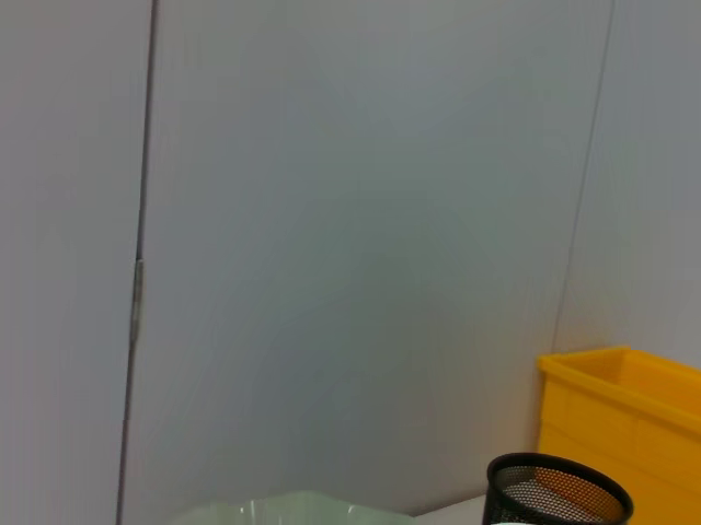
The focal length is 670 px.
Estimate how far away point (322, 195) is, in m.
0.428
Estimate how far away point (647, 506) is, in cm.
53.1
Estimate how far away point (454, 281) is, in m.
0.518
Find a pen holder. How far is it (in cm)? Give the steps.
Location: (558, 493)
Edges: (487, 488), (622, 488)
Apparent size = 622 - 487 = 135 px
True size ~ 8.4 cm
Depth = focal length * true size / apparent size = 670 * 8.4 / 135 = 41.7 cm
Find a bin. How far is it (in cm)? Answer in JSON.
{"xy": [624, 416], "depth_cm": 54.1}
